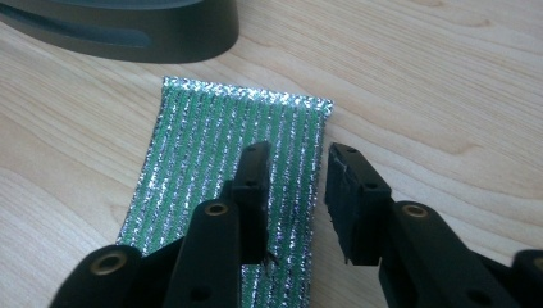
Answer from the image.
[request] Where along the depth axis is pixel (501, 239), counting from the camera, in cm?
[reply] about 14.0 centimeters
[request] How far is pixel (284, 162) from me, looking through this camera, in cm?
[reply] about 14.3 centimeters
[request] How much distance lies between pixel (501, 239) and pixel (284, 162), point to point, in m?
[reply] about 0.116 meters
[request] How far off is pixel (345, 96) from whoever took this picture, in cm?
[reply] about 16.7 centimeters
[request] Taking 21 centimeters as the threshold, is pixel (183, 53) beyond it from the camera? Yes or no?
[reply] no
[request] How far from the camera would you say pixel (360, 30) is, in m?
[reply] about 0.185 meters
